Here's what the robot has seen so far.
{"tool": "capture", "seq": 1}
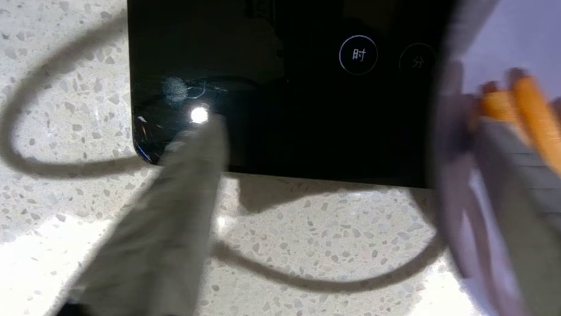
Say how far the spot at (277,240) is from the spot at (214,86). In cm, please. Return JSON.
{"result_cm": 6.2}
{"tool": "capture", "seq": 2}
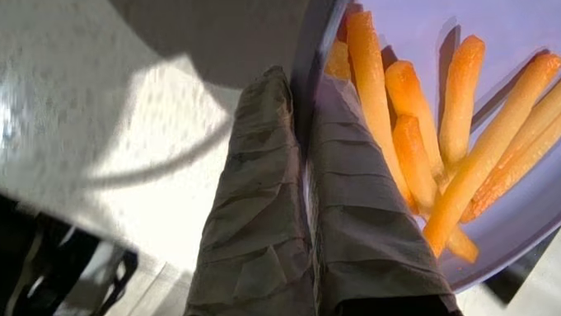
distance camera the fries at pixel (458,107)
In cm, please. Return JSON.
{"result_cm": 17.3}
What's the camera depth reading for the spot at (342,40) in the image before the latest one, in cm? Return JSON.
{"result_cm": 12.4}
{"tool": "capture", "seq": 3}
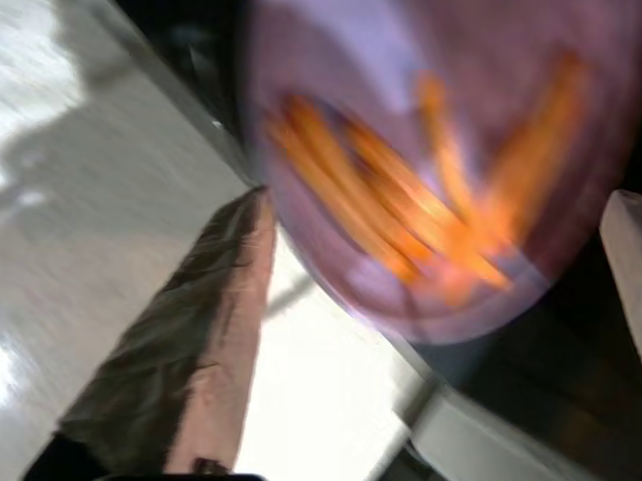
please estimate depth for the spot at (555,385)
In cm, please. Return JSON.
{"result_cm": 23.5}
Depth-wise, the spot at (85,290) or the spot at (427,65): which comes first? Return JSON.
{"result": "spot at (427,65)"}
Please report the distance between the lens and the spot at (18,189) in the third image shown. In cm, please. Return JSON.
{"result_cm": 19.5}
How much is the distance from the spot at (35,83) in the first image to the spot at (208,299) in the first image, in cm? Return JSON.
{"result_cm": 10.0}
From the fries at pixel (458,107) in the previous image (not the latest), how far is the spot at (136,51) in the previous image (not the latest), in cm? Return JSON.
{"result_cm": 10.9}
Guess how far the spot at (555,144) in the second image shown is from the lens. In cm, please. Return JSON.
{"result_cm": 22.2}
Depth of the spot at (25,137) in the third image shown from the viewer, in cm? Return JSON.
{"result_cm": 19.1}
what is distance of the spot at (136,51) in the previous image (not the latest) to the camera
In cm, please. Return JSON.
{"result_cm": 18.2}
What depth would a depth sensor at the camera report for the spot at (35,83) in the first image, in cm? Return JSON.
{"result_cm": 13.1}
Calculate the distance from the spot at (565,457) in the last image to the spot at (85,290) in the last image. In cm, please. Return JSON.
{"result_cm": 21.2}
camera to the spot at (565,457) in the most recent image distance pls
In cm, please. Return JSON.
{"result_cm": 22.4}
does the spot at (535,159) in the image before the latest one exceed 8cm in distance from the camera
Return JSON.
{"result": true}
